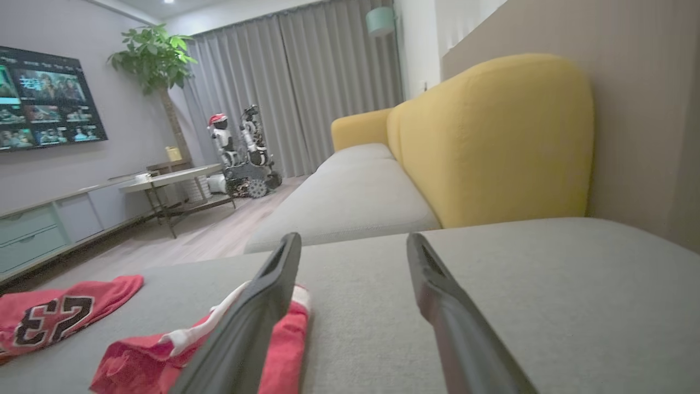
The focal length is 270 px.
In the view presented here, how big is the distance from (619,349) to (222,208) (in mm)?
3016

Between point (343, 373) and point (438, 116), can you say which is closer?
point (343, 373)

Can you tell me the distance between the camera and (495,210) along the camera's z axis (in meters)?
0.611

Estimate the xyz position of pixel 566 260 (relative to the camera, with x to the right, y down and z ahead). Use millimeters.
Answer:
(283, 55, 349)

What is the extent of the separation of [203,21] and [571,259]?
4501mm

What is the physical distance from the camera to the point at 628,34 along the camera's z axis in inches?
17.80

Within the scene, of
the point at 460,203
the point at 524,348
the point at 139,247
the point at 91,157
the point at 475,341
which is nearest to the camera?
the point at 475,341

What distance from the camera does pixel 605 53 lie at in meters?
0.507

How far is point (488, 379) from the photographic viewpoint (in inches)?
2.14

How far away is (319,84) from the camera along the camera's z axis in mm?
3532

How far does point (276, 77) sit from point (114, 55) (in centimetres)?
170.6

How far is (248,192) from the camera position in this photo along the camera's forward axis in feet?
9.798

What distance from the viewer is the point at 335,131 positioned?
114.54 inches

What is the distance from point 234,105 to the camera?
3.688 m

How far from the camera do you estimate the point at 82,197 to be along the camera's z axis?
191.5 centimetres

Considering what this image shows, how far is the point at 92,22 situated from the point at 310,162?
8.670 ft

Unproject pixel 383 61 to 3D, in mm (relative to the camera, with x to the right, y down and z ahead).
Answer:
(405, -1996, 3386)

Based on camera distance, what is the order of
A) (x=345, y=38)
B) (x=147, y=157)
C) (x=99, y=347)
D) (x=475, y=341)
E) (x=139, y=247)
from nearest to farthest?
(x=475, y=341) < (x=99, y=347) < (x=139, y=247) < (x=147, y=157) < (x=345, y=38)

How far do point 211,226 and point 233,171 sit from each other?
1106mm

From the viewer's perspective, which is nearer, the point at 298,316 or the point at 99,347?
the point at 298,316

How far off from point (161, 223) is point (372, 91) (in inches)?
113.12

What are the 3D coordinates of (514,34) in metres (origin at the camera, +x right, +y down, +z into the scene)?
(0.511, -0.580, 0.826)
